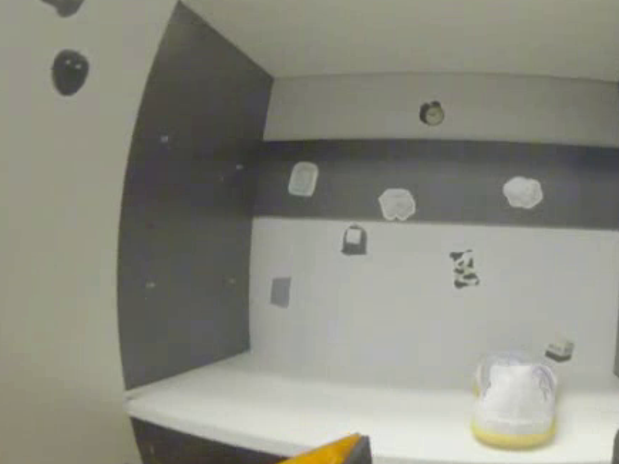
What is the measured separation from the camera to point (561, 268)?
506 mm

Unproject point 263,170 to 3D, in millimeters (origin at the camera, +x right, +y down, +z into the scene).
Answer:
(-69, -99, 655)

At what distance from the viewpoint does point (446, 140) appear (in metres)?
0.567

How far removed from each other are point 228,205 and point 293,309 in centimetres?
18.3

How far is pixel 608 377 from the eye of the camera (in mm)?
446

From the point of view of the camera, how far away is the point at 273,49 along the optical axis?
56.2cm

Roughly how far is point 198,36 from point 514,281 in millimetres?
518

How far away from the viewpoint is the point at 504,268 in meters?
0.533

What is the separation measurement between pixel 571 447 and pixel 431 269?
33.0cm

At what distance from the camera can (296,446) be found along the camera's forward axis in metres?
0.316

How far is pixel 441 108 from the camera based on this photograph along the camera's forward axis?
0.572 meters

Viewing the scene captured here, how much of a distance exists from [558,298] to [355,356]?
287 mm

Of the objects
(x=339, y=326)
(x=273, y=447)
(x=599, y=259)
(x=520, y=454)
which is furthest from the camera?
(x=339, y=326)

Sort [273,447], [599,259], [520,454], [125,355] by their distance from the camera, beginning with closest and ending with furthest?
[520,454], [273,447], [125,355], [599,259]

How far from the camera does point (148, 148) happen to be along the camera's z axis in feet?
1.423

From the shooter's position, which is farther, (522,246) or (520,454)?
(522,246)

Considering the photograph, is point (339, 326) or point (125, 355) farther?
point (339, 326)

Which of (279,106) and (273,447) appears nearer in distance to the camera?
(273,447)

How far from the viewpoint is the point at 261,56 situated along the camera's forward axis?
1.921 ft

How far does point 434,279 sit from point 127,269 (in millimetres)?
372

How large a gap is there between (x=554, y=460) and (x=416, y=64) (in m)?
0.544

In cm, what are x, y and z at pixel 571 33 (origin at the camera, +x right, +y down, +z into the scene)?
(26.7, -26.2, 40.2)

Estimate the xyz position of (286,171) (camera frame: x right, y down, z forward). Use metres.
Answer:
(-0.035, -0.095, 0.642)
